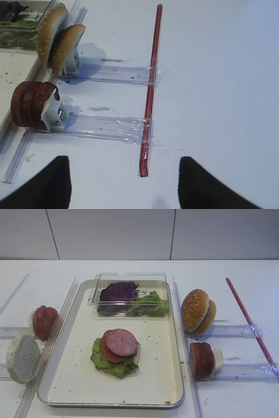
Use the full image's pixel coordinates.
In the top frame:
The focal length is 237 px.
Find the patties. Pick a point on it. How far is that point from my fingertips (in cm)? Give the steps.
Where the fingertips would meet: pixel (124, 174), depth ~ 11.9 cm
Patties: pixel (28, 104), depth ~ 30.1 cm
Forward = object depth - fingertip depth = 30.1 - 11.9 = 18.2 cm
Right of the fingertips ~ -12.1 cm
Down from the fingertips ~ -3.9 cm
Total distance = sqrt(forward**2 + right**2 + down**2) = sqrt(18.2**2 + (-12.1)**2 + (-3.9)**2) = 22.2 cm
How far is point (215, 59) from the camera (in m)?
0.420
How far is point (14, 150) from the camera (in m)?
0.325
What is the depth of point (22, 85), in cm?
31.2
